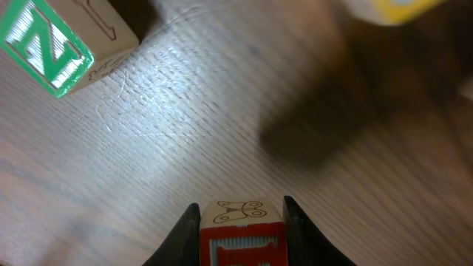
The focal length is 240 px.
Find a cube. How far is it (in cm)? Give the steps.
Location: (242, 224)
Edges: (200, 232), (284, 232)
Size in pixels = 284 - 200 = 84 px
True size ≈ 2.4 cm
Distance = focal length × true size / size in pixels = 240 × 2.4 / 84 = 6.9 cm
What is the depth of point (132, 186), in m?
0.159
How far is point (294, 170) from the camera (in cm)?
12.9
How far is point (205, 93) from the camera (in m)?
0.116
